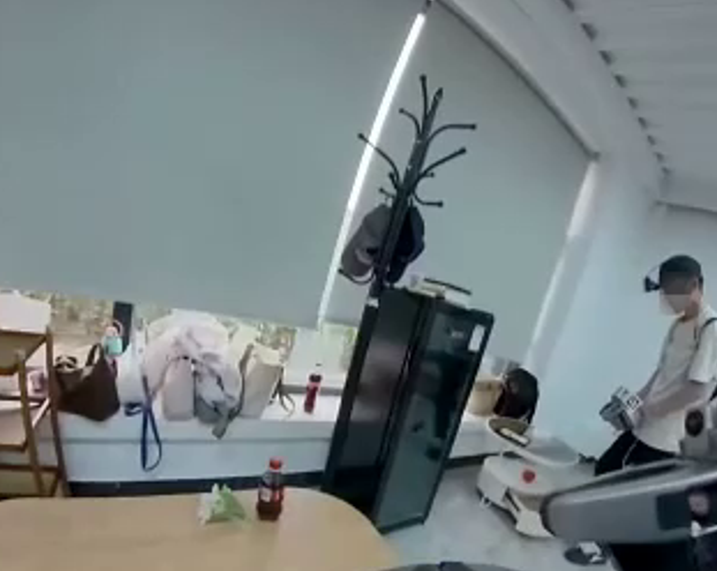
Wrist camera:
How far apart are the spot at pixel [137, 408] and the spot at pixel [605, 127] in real space, point to point? Use cm. Digits only.

325

Does the camera see the spot at pixel [690, 509] from a shorter distance than the spot at pixel [457, 143]? Reply YES or NO.

YES.

What's the z-distance of the spot at pixel [605, 127] from the camera? Use cm. Digits only.

220

What is the true 3D distance from the spot at pixel [434, 521] to the spot at pixel [690, 509]? Use cm. Digits only.

173

depth of the spot at pixel [552, 288]
Use cm. Digits only.

246

quick check: the spot at pixel [137, 408] or the spot at pixel [434, 521] closer to cam?

spot at pixel [137, 408]

